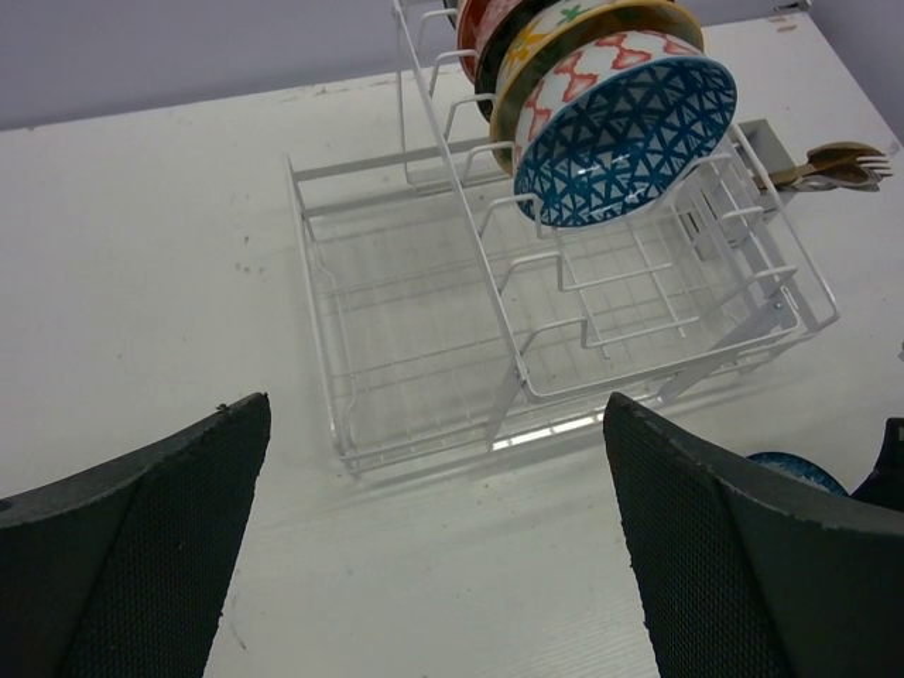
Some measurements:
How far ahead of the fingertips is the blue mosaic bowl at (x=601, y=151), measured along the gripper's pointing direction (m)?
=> 0.227m
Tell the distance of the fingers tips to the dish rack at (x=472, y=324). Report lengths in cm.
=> 40.5cm
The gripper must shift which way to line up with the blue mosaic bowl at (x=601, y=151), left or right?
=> right
